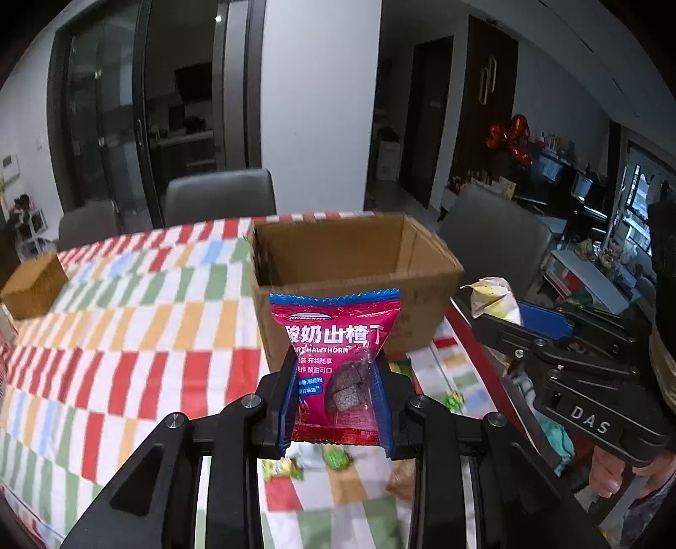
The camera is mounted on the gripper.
- pixel (346, 118) depth: 3.8 ft.
- pixel (480, 254) depth: 2.3 ft.
- pixel (161, 108) depth: 7.6 ft.
- pixel (494, 303) depth: 0.4 ft.
- pixel (494, 181) depth: 7.1 ft.
- pixel (187, 137) depth: 8.1 ft.
- pixel (187, 137) to pixel (494, 303) straight line: 11.8 ft.
